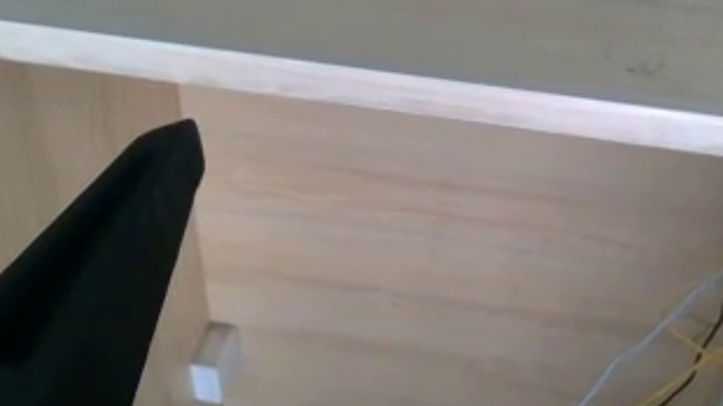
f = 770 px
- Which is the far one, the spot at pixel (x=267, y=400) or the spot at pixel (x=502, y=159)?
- the spot at pixel (x=267, y=400)
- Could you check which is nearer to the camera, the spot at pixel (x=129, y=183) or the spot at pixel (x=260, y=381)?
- the spot at pixel (x=129, y=183)
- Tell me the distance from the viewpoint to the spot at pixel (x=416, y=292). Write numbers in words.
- one hundred one centimetres
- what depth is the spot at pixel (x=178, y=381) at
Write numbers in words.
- one hundred six centimetres
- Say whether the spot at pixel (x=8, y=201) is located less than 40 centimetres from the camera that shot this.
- no
